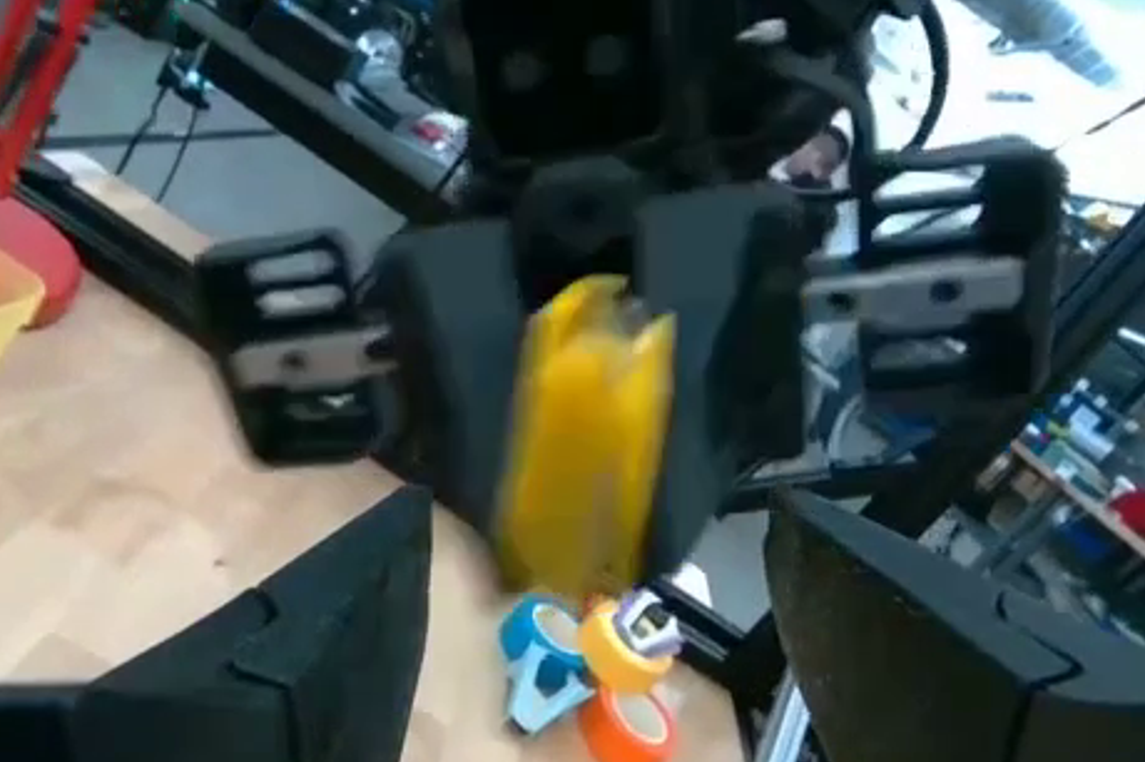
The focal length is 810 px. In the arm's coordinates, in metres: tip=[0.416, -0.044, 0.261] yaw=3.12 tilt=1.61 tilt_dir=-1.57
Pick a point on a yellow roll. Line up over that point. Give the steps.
Yellow roll: at (626, 671)
Where the gripper would land: (593, 512)
Error right in the image ≈ 0.211 m
Error up in the image ≈ 0.341 m (as if seen from straight overhead; perspective puts the point's pixel below the landing spot)
Image right, in the arm's axes = (cos(yaw), sin(yaw)) = (cos(3.12), sin(3.12)) = (-1.000, 0.022)
Image up, in the arm's axes = (-sin(yaw), cos(yaw)) = (-0.022, -1.000)
Move = error right × image right + error up × image up = 0.211 × (-1.000, 0.022) + 0.341 × (-0.022, -1.000) = (-0.219, -0.336) m
Target = tip + move = (0.416, -0.044) + (-0.219, -0.336) = (0.197, -0.380) m
Length of the move = √((-0.219)² + (-0.336)²) = 0.401 m
Lined up to begin with (within 0.02 m)? 0.401 ≥ 0.02, so no
